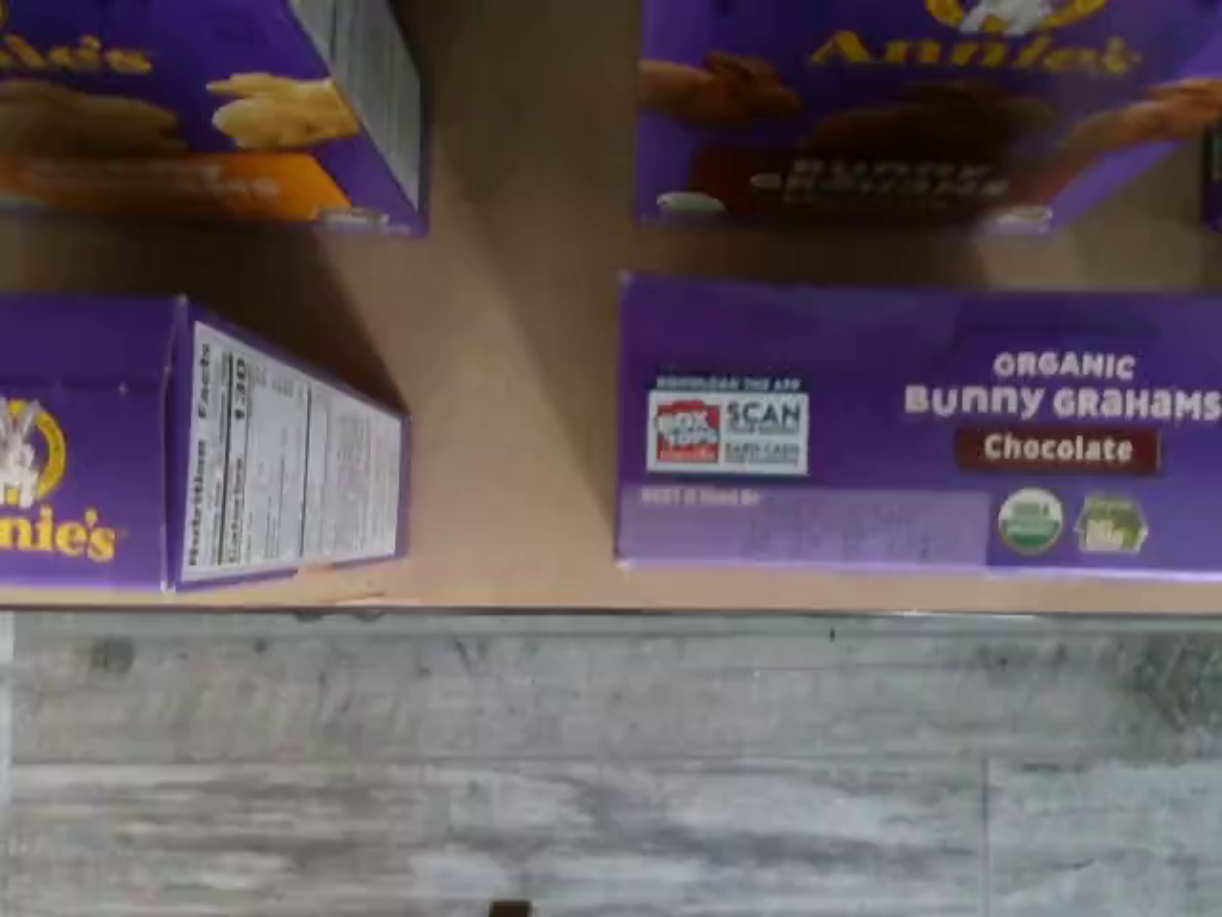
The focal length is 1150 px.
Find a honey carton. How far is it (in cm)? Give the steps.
Pixel: (176, 457)
Endpoints: (200, 584), (205, 311)
Size in pixels = sqrt((205 - 200)^2 + (584 - 311)^2) = 273 px
True size ≈ 4.5 cm
Distance from the camera = focal length * true size / size in pixels = 1150 * 4.5 / 273 = 19.0 cm
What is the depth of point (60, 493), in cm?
17.8
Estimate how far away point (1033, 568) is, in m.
0.179
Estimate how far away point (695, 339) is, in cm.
17.8
